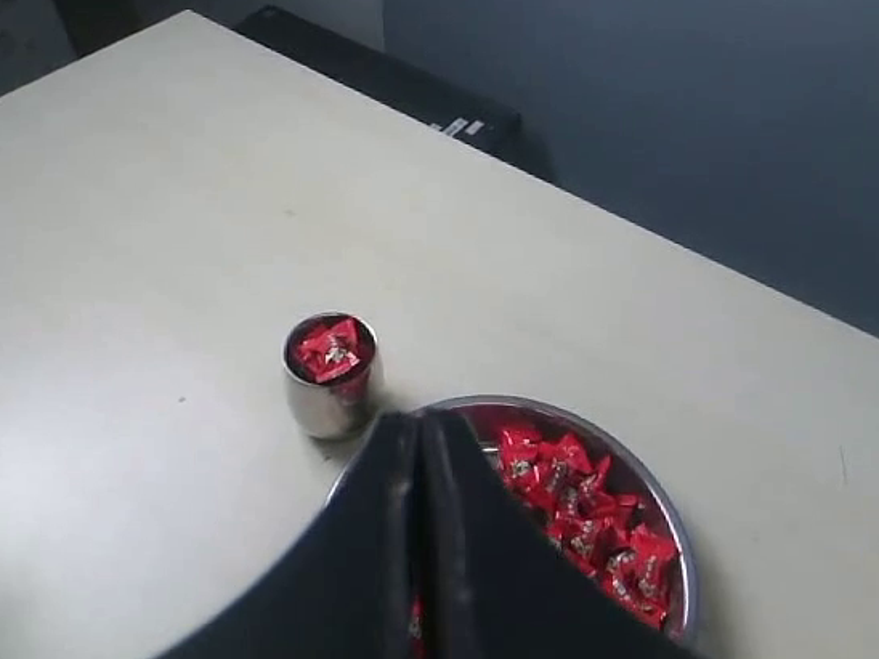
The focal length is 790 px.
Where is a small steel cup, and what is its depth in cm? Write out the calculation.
Pixel: (336, 409)
Edges: (327, 312), (340, 438)
Apparent span = sqrt((340 - 327)**2 + (438 - 312)**2) = 127 px
Physical span ~ 9.0 cm
Distance from the camera = focal length * physical span / apparent span = 790 * 9.0 / 127 = 56.0 cm
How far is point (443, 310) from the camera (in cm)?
68.1
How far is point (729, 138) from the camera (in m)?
1.001
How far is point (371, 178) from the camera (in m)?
0.807
